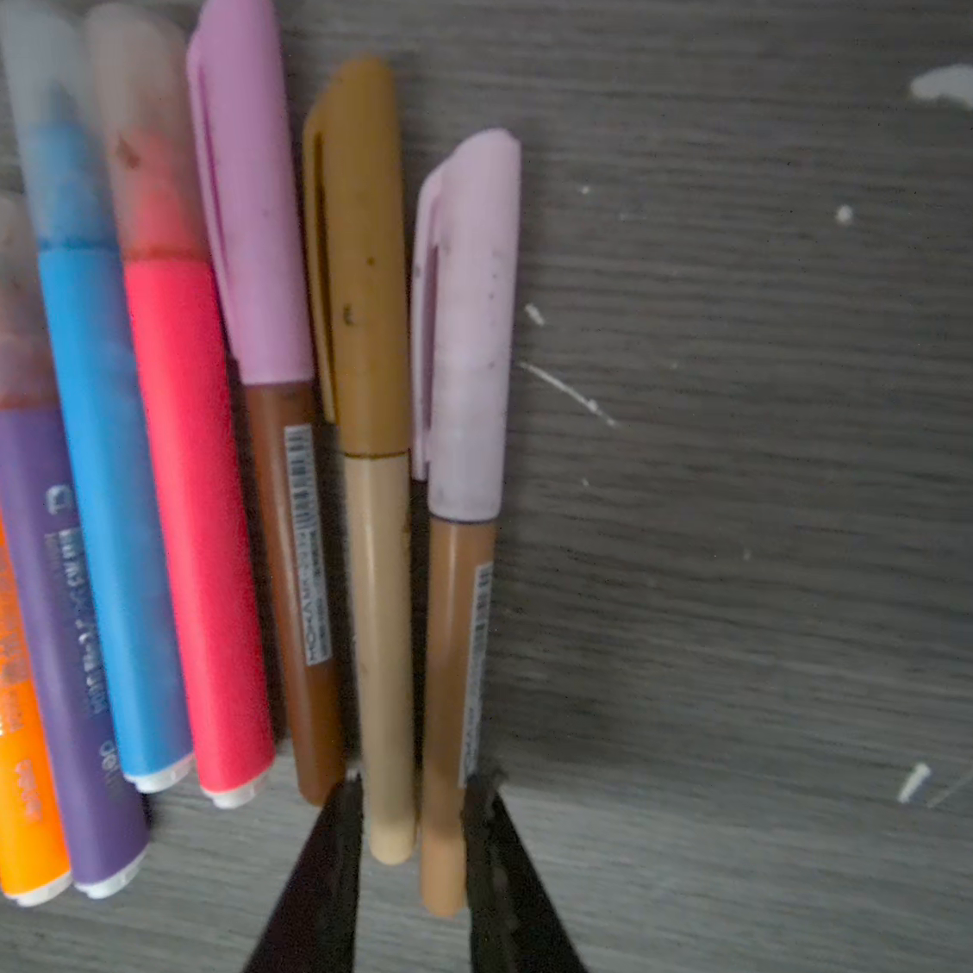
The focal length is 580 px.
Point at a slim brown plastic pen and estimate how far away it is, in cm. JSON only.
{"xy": [473, 190], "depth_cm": 9.1}
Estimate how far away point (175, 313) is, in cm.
9.9
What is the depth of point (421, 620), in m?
0.114
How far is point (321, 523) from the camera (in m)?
0.114
